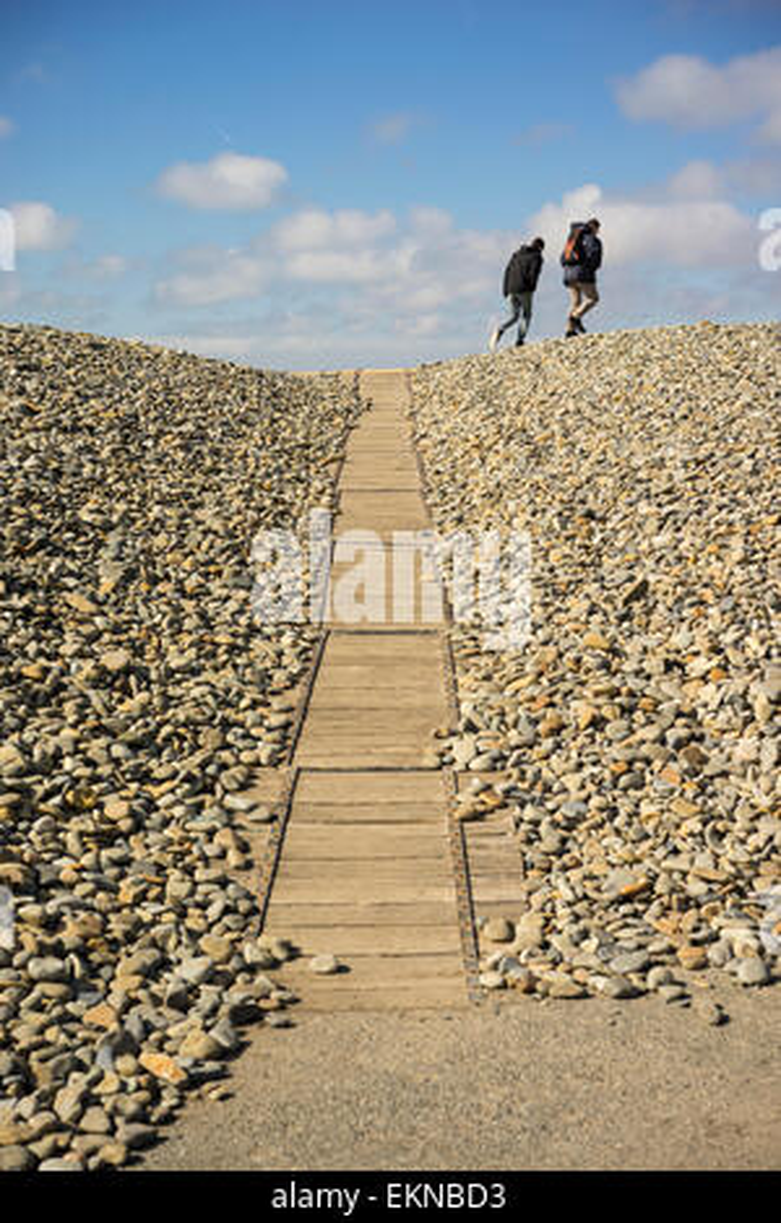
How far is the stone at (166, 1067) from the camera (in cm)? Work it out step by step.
Endpoints: (139, 1057), (187, 1078)
Physical size: about 19.5 cm
Apparent size = sqrt((187 - 139)^2 + (1078 - 1057)^2) = 52 px
Focal length: about 1050 px
Depth = focal length * physical size / apparent size = 1050 * 19.5 / 52 = 393.8 cm
